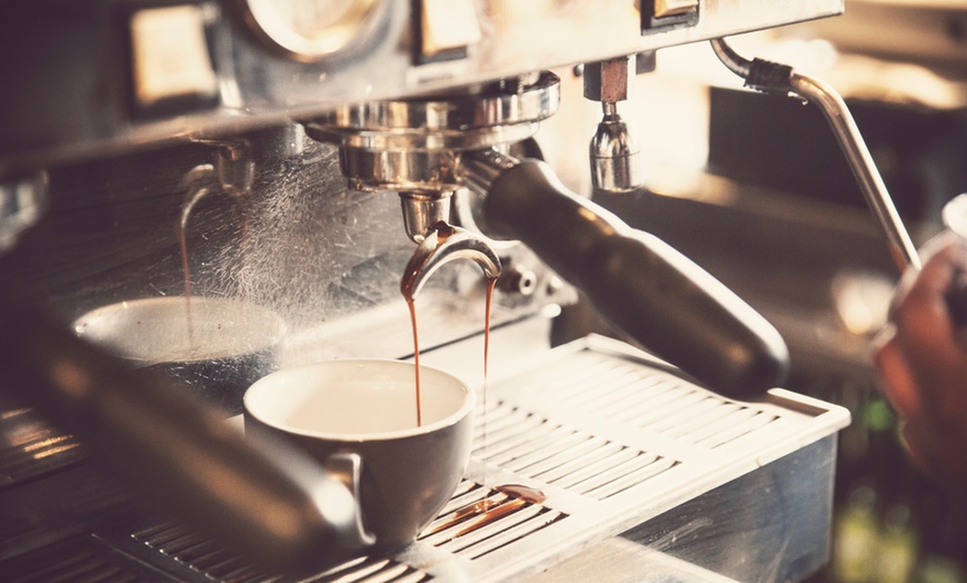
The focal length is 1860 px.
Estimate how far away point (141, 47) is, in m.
0.557
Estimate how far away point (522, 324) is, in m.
0.946
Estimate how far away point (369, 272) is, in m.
0.855
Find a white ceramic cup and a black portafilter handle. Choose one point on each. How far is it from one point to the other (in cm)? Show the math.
White ceramic cup: at (374, 435), depth ≈ 69.1 cm
Black portafilter handle: at (632, 278), depth ≈ 67.6 cm
Offset across the image ≈ 11.1 cm
Depth offset = 69.1 − 67.6 = 1.5 cm
Distance = √(offset across the image² + depth offset²) = √(11.1² + 1.5²) = 11.2 cm
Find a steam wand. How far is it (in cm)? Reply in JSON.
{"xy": [843, 132], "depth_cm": 78.8}
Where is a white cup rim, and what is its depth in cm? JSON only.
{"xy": [358, 436], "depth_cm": 68.8}
